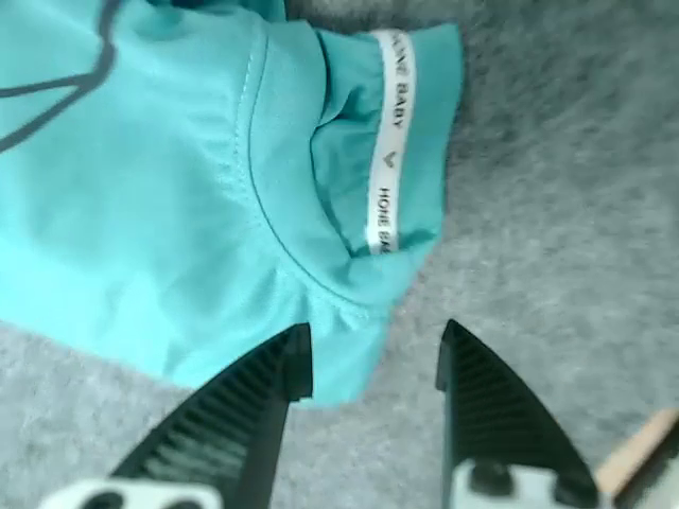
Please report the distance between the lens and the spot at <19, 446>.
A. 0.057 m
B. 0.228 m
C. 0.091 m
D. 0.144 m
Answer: B. 0.228 m
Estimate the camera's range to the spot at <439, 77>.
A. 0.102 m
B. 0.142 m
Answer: B. 0.142 m
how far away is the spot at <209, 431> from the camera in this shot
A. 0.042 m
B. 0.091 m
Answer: B. 0.091 m
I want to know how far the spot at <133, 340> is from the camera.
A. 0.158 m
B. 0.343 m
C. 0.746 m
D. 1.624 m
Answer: A. 0.158 m
